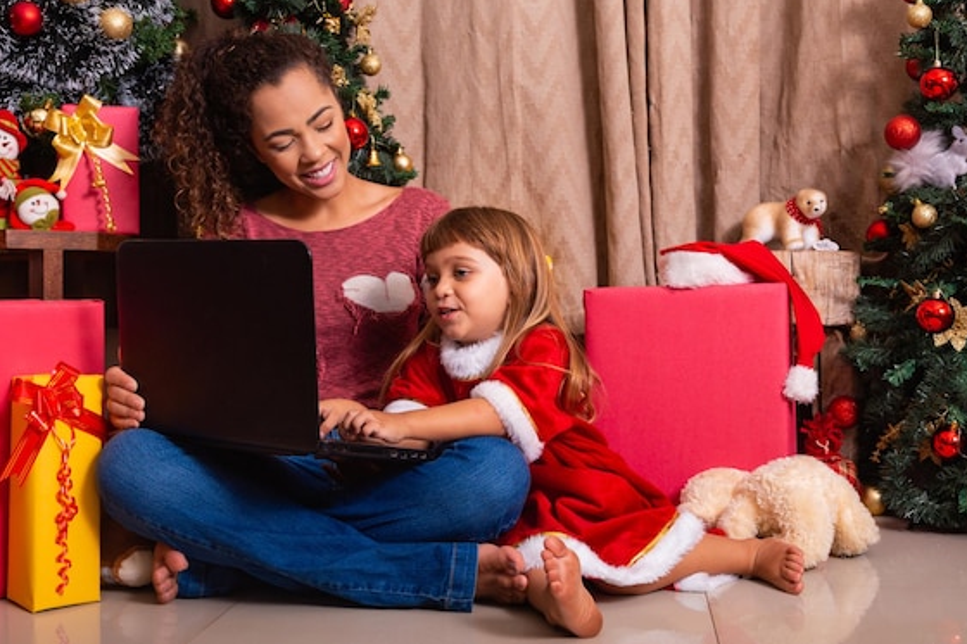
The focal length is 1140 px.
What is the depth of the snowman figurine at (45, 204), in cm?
193.1
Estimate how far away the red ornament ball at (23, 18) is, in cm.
193.6
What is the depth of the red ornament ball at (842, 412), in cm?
194.6
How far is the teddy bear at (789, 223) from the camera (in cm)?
202.1
